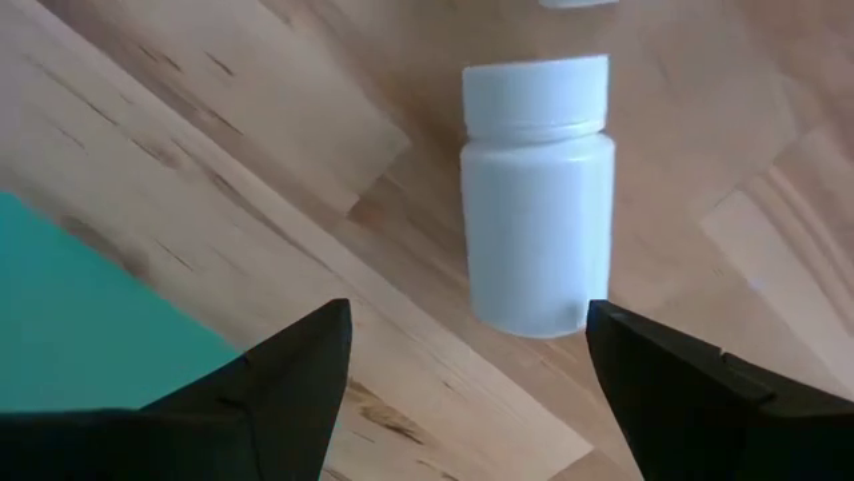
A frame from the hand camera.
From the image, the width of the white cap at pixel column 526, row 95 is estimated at 1.4 cm.
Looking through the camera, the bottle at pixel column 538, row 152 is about 9.9 cm away.
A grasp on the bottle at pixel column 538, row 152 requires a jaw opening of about 3.8 cm.
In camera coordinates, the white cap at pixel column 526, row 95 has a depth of 9.5 cm.
